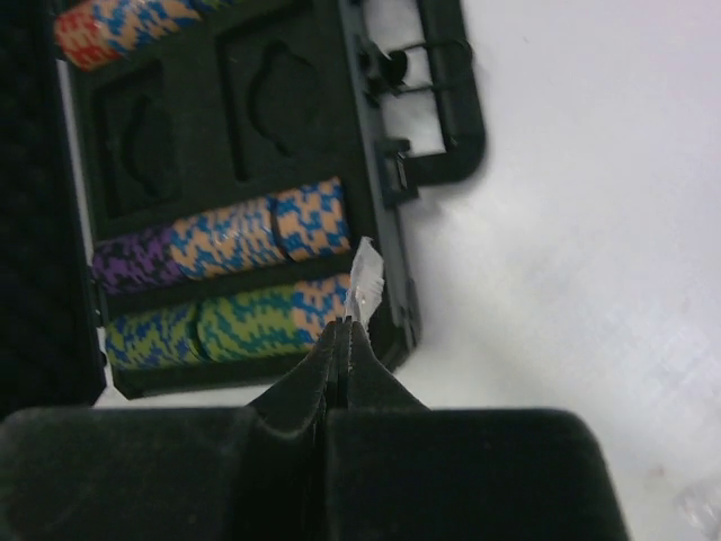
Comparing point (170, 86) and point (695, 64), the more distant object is point (170, 86).
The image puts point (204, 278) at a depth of 26.7 centimetres.
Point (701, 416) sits 23.0 centimetres from the camera.
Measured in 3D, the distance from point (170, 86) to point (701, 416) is 35.9 centimetres.
